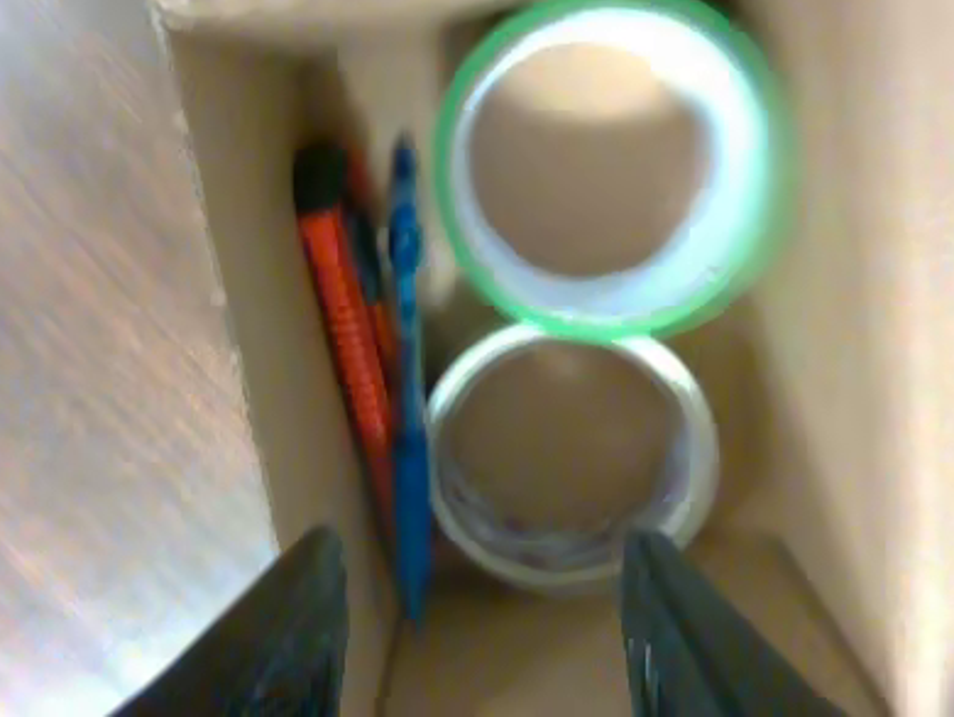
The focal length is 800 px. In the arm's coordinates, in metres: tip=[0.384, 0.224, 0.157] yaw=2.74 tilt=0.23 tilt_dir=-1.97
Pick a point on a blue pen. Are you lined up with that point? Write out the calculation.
Blue pen: pixel (404, 238)
Where the gripper would land: (490, 303)
Gap right in the image: about -0.027 m
Gap up in the image: about 0.015 m
Image right, in the arm's axes = (cos(yaw), sin(yaw)) = (cos(2.74), sin(2.74)) = (-0.920, 0.391)
Image up, in the arm's axes = (-sin(yaw), cos(yaw)) = (-0.391, -0.920)
Move = gap right * image right + gap up * image up = -0.027 * (-0.920, 0.391) + 0.015 * (-0.391, -0.920) = (0.019, -0.024) m
Target = tip + move = (0.384, 0.224) + (0.019, -0.024) = (0.403, 0.200) m
Length of the move = sqrt(0.019^2 + (-0.024)^2) = 0.031 m
Lined up (within 0.02 m)? 0.031 >= 0.02, so no
